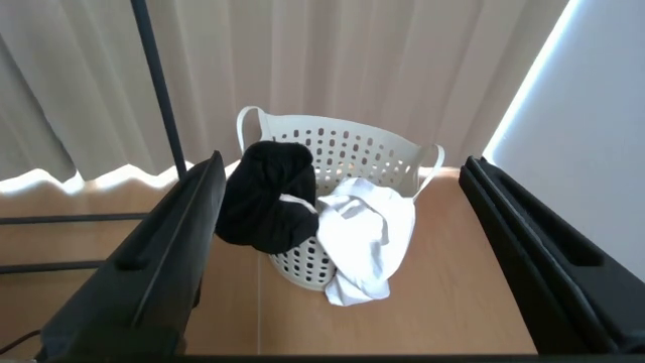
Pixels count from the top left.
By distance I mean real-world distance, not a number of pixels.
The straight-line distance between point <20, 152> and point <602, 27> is 66.2 inches.
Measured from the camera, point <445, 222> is 44.4 inches away.
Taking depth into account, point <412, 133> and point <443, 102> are 5.7 inches apart.
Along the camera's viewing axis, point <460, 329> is 33.1 inches out.
